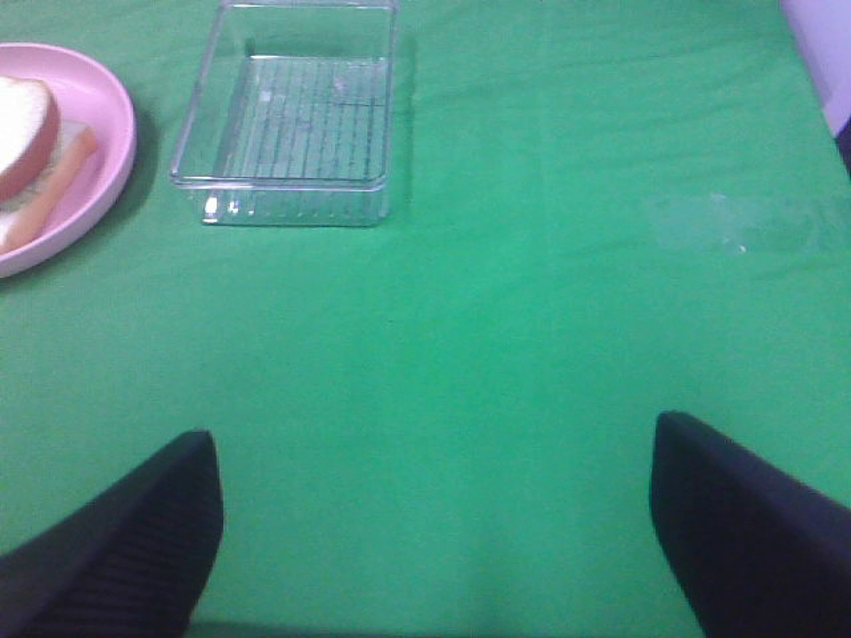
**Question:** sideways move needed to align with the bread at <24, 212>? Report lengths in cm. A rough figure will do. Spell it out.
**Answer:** left by twenty-four centimetres

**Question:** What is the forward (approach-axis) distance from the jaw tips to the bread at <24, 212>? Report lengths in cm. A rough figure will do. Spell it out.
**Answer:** thirty-one centimetres

